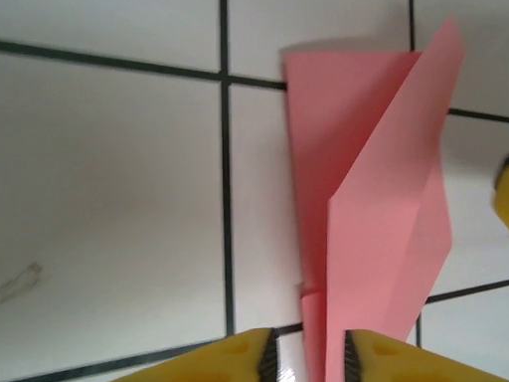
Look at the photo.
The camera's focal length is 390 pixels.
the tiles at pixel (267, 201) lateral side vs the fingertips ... left
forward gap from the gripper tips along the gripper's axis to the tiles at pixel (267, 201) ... 7.3cm
